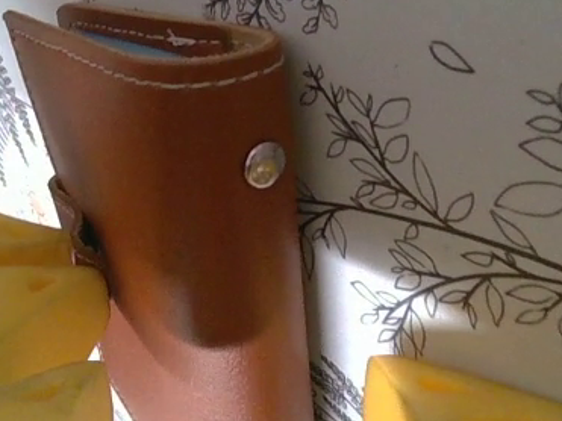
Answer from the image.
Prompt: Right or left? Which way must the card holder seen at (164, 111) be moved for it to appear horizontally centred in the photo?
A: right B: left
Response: A: right

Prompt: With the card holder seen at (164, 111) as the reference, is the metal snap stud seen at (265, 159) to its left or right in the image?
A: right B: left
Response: A: right

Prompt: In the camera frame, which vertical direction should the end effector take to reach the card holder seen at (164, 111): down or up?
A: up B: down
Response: A: up

